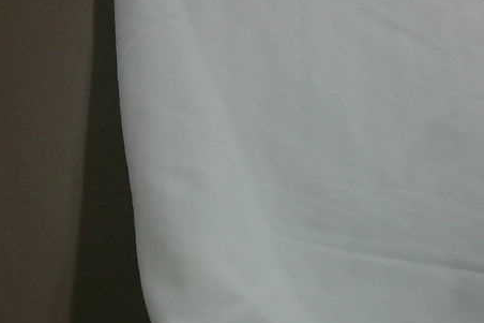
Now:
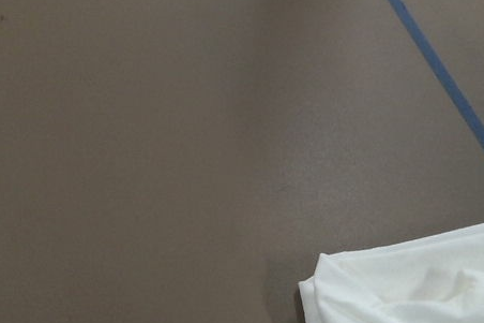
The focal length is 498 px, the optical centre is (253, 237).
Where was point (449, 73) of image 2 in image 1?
out of view
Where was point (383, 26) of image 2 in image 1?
out of view
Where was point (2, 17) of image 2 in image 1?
out of view
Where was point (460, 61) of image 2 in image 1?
out of view
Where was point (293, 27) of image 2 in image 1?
out of view
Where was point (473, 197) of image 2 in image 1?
out of view
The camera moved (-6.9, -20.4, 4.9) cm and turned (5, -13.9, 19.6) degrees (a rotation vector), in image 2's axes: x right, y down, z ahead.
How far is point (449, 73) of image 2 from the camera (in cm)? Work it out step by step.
Match in image 1: out of view, so can't triangulate
Estimated depth ≈ 34.3 cm
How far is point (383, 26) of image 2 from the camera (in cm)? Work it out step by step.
Match in image 1: out of view, so can't triangulate
Estimated depth ≈ 36.0 cm
